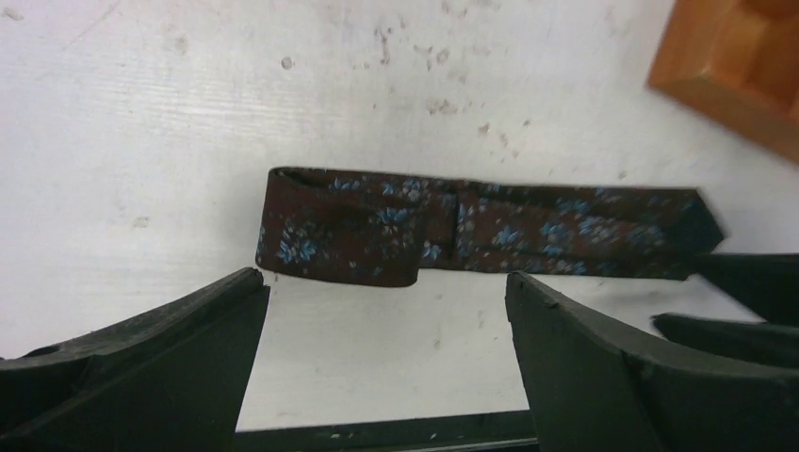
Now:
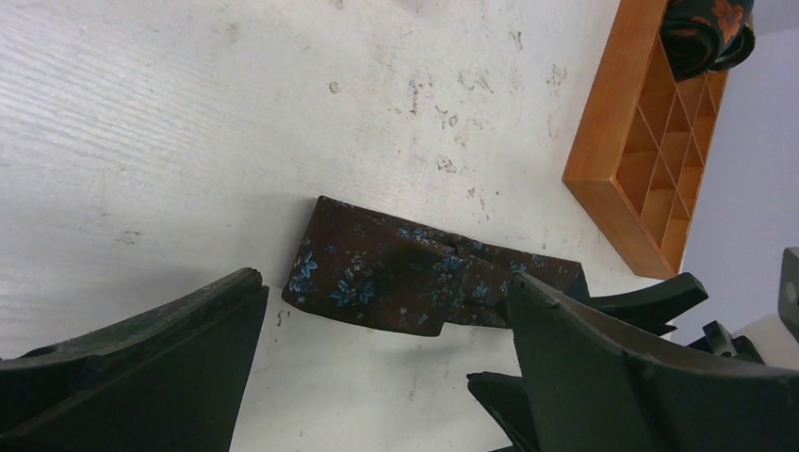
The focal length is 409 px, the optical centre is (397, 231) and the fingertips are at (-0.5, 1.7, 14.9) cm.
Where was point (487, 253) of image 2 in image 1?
[511, 195]
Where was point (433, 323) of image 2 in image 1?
[394, 274]
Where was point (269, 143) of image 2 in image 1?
[234, 129]
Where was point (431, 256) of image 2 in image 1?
[360, 211]
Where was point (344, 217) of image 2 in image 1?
[276, 186]
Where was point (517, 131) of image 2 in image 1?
[549, 43]
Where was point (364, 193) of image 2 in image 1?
[341, 155]
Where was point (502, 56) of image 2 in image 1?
out of view
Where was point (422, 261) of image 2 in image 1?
[353, 217]
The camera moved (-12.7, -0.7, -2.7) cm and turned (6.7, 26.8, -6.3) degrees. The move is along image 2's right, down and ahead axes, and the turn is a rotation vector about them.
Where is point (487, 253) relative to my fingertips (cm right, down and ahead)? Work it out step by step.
In image 1: (511, 195)
Lens distortion: small
Corrected for the turn = (511, 195) rotated by (-6.7, -26.8, 6.3) degrees = (316, 246)
Disparity in x = 316 − 487 = -171 px
Pixels from centre = 316 − 397 = -81 px
Depth = (focal length × move right − pixels from centre × move ahead) ÷ disparity = (409 × (-12.7) − (-81) × (-2.7)) ÷ (-171) = (-5194.3 − 218.7) ÷ (-171) = -5413 ÷ (-171) = 31.7 cm
Right of the camera = (x − centre x) × depth ÷ focal length = (487 − 397) × 31.7 ÷ 409 = 7.0 cm
Down from the camera = (y − centre y) × depth ÷ focal length = (253 − 231) × 31.7 ÷ 409 = 1.7 cm
Offset = (right, down, depth) − fingertips = (7.0, 1.7, 31.7) − (-0.5, 1.7, 14.9) = (7.5, 0.0, 16.8) cm
Between the fingers? no
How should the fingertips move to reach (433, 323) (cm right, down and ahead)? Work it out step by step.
In image 1: (394, 274)
Lens distortion: small
Corrected for the turn = (394, 274) rotated by (-6.7, -26.8, 6.3) degrees = (176, 320)
Disparity in x = 176 − 433 = -257 px
Pixels from centre = 176 − 397 = -221 px
Depth = (focal length × move right − pixels from centre × move ahead) ÷ disparity = (409 × (-12.7) − (-221) × (-2.7)) ÷ (-257) = (-5194.3 − 596.7) ÷ (-257) = -5791 ÷ (-257) = 22.5 cm
Right of the camera = (x − centre x) × depth ÷ focal length = (433 − 397) × 22.5 ÷ 409 = 2.0 cm
Down from the camera = (y − centre y) × depth ÷ focal length = (323 − 231) × 22.5 ÷ 409 = 5.1 cm
Offset = (right, down, depth) − fingertips = (2.0, 5.1, 22.5) − (-0.5, 1.7, 14.9) = (2.5, 3.4, 7.6) cm
Between the fingers? no
